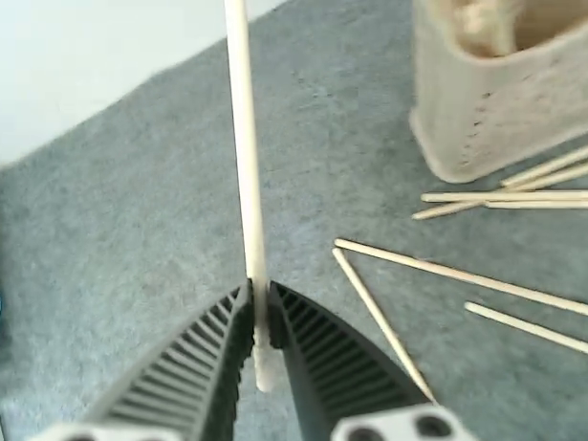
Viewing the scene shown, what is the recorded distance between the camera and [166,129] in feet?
1.287

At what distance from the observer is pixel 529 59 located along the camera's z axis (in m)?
0.170

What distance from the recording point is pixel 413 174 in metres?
0.324

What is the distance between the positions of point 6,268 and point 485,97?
0.435 m

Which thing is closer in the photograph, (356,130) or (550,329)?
(550,329)

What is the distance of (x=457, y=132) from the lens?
239 mm

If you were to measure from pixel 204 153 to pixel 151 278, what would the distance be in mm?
117

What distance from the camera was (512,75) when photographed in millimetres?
179

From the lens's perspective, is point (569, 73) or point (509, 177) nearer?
point (569, 73)

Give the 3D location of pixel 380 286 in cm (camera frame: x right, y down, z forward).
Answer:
(6.2, 4.8, 31.3)

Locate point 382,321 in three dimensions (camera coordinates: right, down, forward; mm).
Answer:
(62, 71, 304)

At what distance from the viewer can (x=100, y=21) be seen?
329mm

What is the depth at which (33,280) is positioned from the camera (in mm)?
400

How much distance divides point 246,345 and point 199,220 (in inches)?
10.34

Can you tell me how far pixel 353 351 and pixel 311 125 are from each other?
283mm

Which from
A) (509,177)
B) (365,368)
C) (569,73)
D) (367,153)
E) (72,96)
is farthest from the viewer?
(72,96)

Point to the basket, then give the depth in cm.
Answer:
(500, 99), 20.0 cm

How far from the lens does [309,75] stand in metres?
0.365
